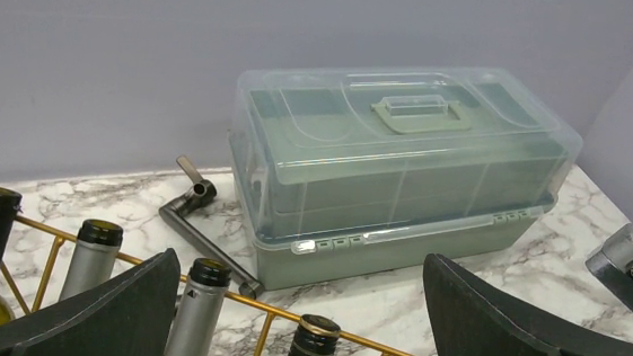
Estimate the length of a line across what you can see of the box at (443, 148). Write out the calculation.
Physical span: about 42.5 cm
Endpoints: (235, 184), (570, 127)
Span in the image = sqrt((570 - 235)^2 + (184 - 127)^2) = 340 px
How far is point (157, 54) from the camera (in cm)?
56.8
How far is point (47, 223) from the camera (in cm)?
58.8
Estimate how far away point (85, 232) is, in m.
0.296
